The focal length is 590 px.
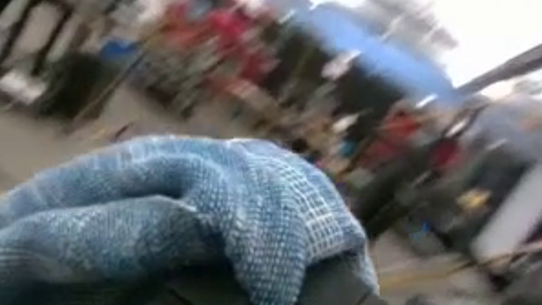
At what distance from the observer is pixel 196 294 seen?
0.073 metres

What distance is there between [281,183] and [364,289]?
0.064ft

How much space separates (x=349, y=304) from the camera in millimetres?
73

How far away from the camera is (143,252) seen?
8.5 cm

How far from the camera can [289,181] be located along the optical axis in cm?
8.9

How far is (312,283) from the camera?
7.9 cm

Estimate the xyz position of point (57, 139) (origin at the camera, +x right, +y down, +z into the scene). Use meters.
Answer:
(-1.538, -0.090, 4.093)

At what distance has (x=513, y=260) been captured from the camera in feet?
4.364

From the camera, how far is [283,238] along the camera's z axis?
0.083 meters

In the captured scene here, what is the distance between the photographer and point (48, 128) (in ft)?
13.592

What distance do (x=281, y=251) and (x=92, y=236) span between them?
0.028 metres

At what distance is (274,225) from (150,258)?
0.061 feet

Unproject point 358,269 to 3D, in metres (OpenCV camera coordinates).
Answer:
(0.013, 0.017, 0.091)

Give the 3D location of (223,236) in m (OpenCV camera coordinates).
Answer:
(-0.007, 0.012, 0.082)

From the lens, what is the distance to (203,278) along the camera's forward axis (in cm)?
7.9
